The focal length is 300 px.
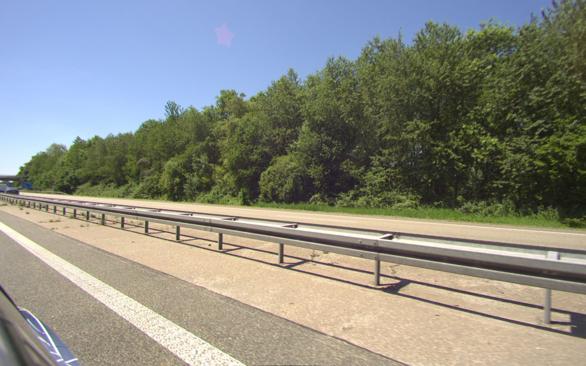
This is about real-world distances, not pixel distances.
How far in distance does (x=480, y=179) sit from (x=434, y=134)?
507 cm

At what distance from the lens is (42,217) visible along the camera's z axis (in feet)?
49.0

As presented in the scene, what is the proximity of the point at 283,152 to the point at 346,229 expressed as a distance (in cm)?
2901

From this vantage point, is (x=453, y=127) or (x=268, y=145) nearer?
(x=453, y=127)

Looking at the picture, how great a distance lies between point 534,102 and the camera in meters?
21.0

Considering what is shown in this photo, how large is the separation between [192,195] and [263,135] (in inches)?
750

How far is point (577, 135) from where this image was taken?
18.2 meters

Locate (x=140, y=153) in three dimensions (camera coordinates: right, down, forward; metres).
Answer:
(-32.56, -6.02, 67.22)

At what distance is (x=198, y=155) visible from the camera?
5225 cm

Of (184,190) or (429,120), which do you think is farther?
(184,190)

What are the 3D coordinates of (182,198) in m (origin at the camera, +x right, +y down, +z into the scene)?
(-17.41, 2.69, 50.22)

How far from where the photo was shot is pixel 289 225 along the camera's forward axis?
44.5 ft

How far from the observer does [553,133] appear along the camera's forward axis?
21364 millimetres

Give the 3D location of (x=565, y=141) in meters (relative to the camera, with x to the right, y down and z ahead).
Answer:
(18.22, -2.60, 20.00)

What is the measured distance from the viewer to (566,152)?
19.3 metres

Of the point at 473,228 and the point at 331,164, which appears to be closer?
the point at 473,228

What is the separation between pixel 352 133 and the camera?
36901mm

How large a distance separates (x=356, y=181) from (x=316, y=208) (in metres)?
5.82

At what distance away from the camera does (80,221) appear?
13.4m

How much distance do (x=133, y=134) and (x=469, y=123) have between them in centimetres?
7614

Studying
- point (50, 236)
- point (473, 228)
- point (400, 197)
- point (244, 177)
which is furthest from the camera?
point (244, 177)

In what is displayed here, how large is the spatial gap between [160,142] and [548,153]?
183 ft

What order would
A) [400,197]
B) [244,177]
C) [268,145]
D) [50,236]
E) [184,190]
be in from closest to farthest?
[50,236]
[400,197]
[244,177]
[268,145]
[184,190]
